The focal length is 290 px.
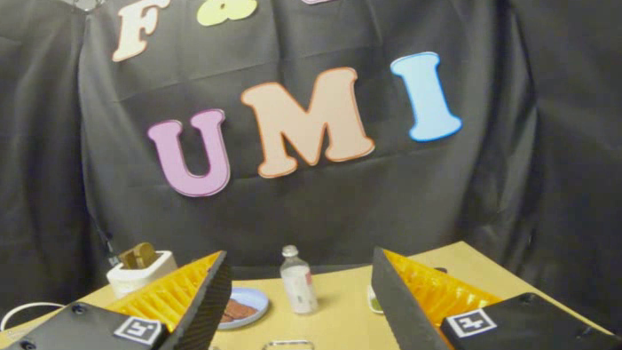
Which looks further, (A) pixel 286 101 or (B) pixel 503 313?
(A) pixel 286 101

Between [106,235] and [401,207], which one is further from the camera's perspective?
[106,235]

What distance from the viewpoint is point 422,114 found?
808mm

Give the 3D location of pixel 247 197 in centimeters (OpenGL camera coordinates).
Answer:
(-20.3, -8.6, -91.3)

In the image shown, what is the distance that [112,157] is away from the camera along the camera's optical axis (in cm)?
90.8

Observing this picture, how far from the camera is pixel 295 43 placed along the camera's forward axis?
2.792ft

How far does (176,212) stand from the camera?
93.4cm

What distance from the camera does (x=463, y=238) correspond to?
80.6 centimetres

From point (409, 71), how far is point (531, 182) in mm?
581

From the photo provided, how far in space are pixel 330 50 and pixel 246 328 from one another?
0.918 metres

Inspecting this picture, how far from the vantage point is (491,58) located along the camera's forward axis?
724mm

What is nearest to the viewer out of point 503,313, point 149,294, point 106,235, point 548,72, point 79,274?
point 503,313

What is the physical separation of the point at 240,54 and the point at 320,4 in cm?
34.6

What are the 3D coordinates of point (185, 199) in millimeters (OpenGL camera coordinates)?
(-423, -105, -926)

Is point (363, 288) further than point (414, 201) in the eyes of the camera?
No

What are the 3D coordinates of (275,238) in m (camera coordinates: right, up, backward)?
(-0.113, -0.239, -0.923)

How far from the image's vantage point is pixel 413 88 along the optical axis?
80.6cm

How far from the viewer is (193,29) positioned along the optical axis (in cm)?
87.0

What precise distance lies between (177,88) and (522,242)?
1.336 m

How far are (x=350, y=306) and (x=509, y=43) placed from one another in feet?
3.366

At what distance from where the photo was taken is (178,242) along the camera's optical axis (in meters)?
0.948

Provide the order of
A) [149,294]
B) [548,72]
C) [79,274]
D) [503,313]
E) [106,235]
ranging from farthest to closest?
[106,235] > [79,274] > [548,72] > [149,294] > [503,313]

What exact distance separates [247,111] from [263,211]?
0.368 meters
